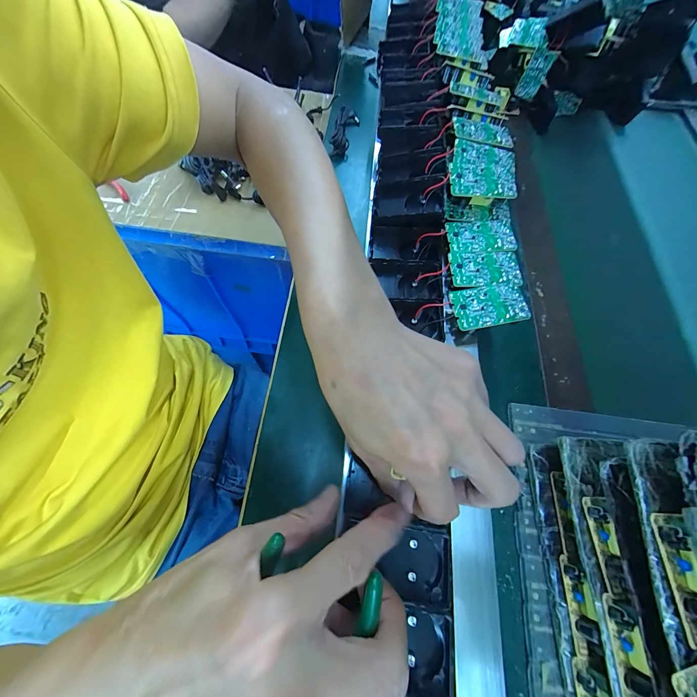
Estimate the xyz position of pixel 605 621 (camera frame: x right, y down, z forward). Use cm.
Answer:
(17.6, 18.7, 20.9)

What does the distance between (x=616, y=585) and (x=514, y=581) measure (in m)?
0.070

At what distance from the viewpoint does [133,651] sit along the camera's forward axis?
126 mm

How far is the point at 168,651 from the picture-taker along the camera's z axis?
4.82 inches

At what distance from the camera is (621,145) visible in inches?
19.70

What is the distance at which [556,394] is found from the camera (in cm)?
32.4

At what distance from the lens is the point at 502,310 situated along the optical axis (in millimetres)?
262

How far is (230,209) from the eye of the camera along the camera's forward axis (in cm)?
44.5

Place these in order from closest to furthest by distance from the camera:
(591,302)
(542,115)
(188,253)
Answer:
(591,302) < (188,253) < (542,115)

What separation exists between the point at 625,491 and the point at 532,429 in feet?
0.282

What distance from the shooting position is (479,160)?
30.2 cm

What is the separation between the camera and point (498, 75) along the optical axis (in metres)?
0.551

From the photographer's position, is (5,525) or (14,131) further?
(5,525)

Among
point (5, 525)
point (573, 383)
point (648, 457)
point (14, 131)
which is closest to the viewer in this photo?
point (14, 131)

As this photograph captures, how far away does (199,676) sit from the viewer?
117 mm

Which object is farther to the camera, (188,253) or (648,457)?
(188,253)

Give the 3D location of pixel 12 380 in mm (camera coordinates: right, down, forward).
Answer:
(-231, 22, 209)

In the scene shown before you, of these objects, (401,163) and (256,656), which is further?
(401,163)

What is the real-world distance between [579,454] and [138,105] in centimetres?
41.5

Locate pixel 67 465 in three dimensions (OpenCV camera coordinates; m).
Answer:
(-0.260, 0.108, 0.281)

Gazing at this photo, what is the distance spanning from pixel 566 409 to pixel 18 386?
18.42 inches

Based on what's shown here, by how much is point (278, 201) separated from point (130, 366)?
0.760 feet

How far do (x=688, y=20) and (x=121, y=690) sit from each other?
921 millimetres
